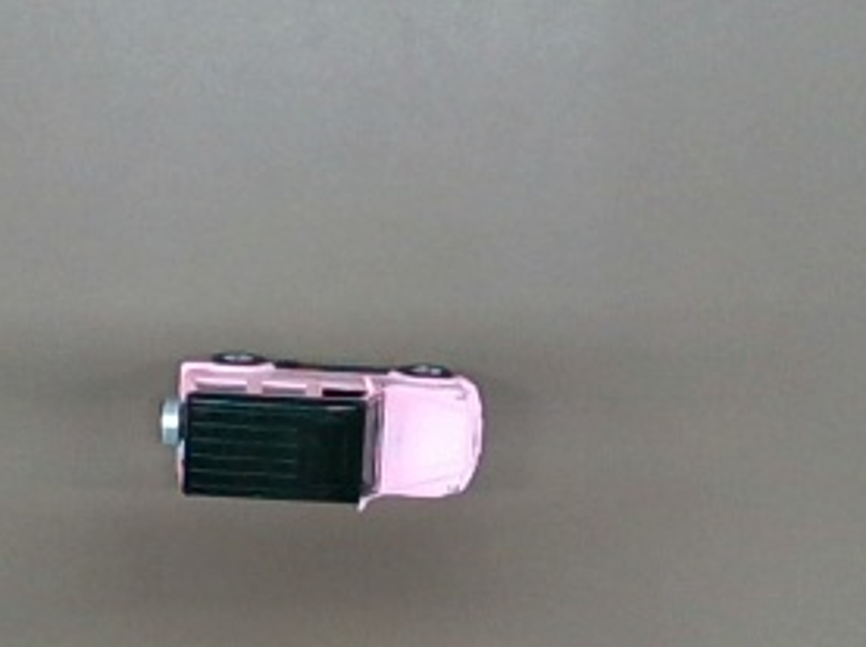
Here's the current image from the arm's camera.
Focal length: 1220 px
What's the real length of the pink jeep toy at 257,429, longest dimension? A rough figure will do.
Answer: around 5 inches
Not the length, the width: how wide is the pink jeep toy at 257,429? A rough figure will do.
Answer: around 2 inches
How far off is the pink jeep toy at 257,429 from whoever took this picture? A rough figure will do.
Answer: around 18 inches
